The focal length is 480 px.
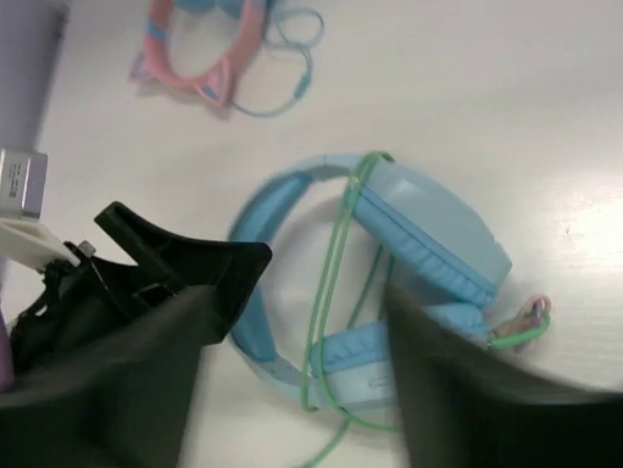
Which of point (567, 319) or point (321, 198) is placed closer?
point (567, 319)

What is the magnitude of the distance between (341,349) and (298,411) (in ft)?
0.436

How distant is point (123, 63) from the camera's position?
644mm

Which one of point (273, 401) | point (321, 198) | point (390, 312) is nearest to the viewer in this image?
point (390, 312)

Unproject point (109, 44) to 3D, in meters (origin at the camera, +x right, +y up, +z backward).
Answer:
(-0.285, 0.267, -0.675)

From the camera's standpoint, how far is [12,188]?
256 mm

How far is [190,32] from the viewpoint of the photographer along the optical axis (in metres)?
0.591

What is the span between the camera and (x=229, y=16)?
1.726 ft

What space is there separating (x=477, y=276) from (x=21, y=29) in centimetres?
82.1

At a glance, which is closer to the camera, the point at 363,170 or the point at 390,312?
the point at 390,312

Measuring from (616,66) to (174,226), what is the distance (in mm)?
417

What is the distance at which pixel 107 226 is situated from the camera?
10.31 inches

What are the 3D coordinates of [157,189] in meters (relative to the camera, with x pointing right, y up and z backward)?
(-0.172, 0.050, -0.541)

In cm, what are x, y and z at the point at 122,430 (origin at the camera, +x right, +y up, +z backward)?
(-3.1, -3.3, -7.9)

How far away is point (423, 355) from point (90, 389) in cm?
5.8

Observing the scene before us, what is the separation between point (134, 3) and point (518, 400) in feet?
2.477

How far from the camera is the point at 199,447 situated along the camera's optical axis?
1.386 ft

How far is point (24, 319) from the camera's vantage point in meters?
0.267

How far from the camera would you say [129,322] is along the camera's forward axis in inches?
10.50

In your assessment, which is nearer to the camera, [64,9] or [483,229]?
[483,229]

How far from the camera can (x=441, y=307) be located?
29.0 centimetres

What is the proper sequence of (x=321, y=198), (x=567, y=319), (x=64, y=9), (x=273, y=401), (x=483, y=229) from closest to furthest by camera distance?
(x=483, y=229), (x=567, y=319), (x=273, y=401), (x=321, y=198), (x=64, y=9)

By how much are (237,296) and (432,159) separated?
197 mm
